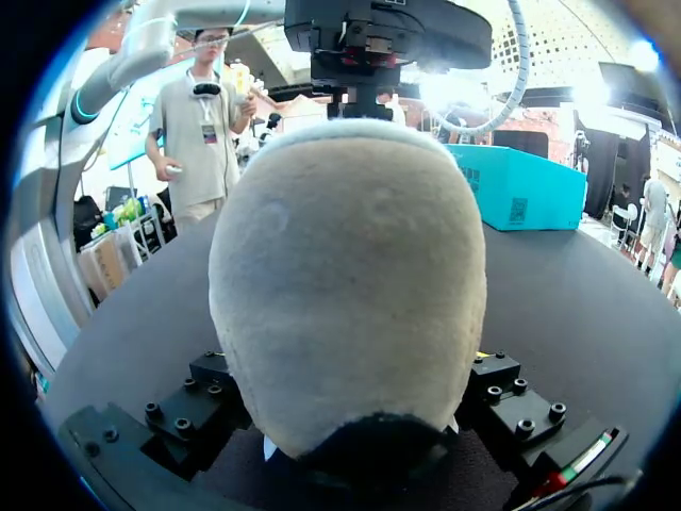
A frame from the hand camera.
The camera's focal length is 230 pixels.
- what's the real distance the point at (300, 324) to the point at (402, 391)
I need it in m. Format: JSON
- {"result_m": 0.027}
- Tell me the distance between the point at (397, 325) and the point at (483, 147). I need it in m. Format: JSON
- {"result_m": 0.413}
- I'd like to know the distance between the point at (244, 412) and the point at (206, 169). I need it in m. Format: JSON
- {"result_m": 0.995}
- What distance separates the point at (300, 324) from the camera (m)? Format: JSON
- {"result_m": 0.042}
